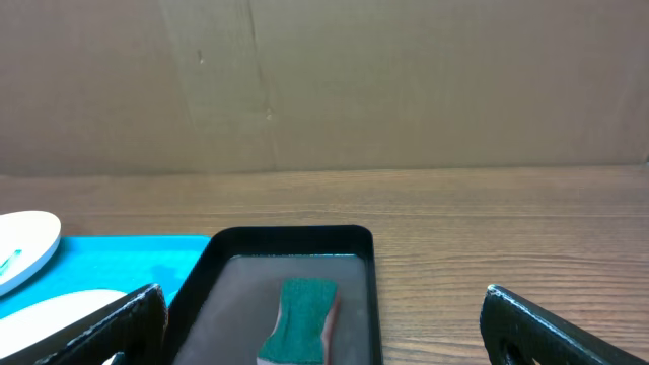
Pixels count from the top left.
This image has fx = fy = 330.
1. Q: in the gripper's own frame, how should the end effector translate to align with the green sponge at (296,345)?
Move 2.1 cm left and 15.8 cm down.
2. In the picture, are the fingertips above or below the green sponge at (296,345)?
In the picture, the fingertips are above the green sponge at (296,345).
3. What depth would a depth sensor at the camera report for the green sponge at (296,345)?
It's 26.3 cm away.
